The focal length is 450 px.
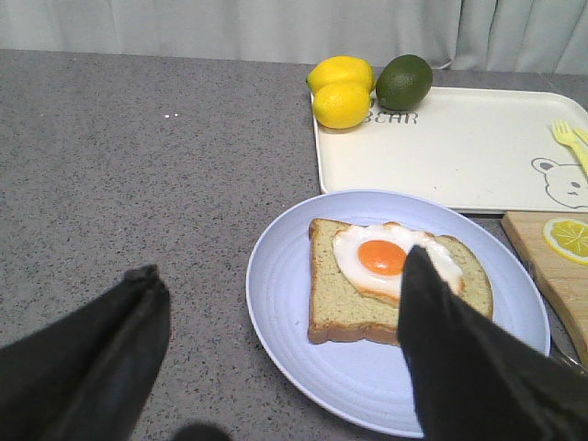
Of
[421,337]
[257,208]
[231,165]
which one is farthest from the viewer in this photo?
[231,165]

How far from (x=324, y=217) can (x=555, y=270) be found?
20.0 cm

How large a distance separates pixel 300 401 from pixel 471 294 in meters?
0.15

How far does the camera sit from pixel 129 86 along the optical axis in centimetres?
62.7

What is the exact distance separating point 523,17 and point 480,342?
75.1 centimetres

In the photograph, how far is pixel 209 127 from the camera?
0.56 meters

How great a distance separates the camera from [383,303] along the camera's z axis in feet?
1.11

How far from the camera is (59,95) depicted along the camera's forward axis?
598mm

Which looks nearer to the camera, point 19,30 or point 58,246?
point 58,246

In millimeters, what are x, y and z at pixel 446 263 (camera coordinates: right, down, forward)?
(122, 50, 362)

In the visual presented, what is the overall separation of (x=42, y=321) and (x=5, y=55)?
1.704ft

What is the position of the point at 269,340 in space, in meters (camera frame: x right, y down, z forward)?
(-0.017, 0.096, 0.309)

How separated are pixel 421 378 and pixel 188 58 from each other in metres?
0.69

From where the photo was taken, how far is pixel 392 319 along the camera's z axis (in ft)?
1.08

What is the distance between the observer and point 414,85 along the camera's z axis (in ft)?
1.90

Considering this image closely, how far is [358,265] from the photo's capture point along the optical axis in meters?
0.35

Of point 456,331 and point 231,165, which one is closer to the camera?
point 456,331

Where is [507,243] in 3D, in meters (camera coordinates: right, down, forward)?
(0.202, 0.041, 0.431)

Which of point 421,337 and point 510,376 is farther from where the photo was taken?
point 421,337

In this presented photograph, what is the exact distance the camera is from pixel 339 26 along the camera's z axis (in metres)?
0.69

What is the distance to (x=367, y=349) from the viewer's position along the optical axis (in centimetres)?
33.4

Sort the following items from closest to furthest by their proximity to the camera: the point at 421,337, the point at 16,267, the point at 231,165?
the point at 421,337 < the point at 16,267 < the point at 231,165

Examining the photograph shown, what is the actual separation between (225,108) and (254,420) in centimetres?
40.8
